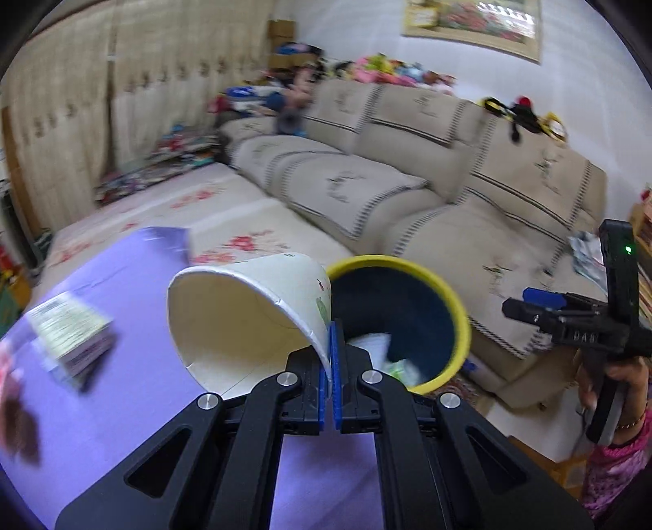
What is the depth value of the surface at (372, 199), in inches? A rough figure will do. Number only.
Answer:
40
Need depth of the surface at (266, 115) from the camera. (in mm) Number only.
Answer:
1808
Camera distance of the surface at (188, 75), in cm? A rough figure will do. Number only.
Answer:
164
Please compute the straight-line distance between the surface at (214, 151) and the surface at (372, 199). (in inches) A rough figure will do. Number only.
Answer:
74
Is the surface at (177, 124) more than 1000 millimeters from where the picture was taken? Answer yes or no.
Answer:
Yes.
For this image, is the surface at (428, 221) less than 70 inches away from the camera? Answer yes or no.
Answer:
Yes.
